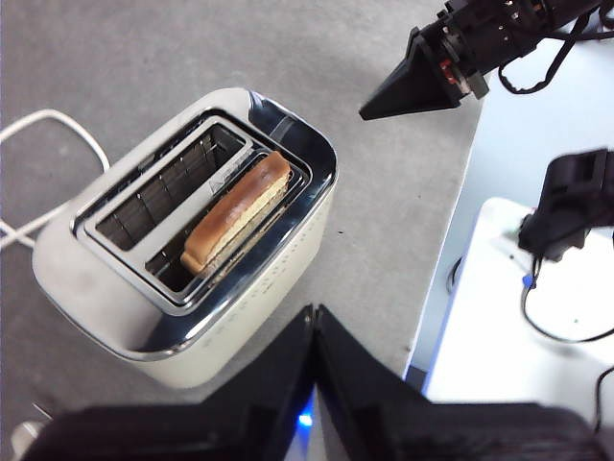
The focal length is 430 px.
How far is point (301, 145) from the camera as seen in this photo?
15.22 inches

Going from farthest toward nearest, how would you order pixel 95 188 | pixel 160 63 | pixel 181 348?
pixel 160 63 → pixel 95 188 → pixel 181 348

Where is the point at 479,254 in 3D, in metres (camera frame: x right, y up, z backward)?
(0.212, -0.031, -0.563)

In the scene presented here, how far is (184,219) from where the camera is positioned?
354 millimetres

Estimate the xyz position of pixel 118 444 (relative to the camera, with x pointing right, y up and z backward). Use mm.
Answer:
(-23, -25, -52)

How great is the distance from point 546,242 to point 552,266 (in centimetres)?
5.4

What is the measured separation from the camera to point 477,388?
49.0 cm

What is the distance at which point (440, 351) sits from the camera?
1.654 feet

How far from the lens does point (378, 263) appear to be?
544 millimetres

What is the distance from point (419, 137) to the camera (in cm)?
63.9

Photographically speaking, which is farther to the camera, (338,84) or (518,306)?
(338,84)

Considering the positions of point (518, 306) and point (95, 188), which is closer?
point (95, 188)

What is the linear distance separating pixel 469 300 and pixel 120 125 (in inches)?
20.22

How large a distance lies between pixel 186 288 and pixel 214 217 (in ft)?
0.184

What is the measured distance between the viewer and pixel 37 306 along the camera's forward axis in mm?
484

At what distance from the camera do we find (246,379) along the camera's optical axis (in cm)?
8.7

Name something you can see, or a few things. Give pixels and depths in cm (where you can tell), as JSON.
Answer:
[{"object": "toaster", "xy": [270, 289]}, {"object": "bread", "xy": [238, 221], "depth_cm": 33.0}, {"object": "white power cord", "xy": [49, 113]}]

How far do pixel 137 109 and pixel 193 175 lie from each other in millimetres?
261
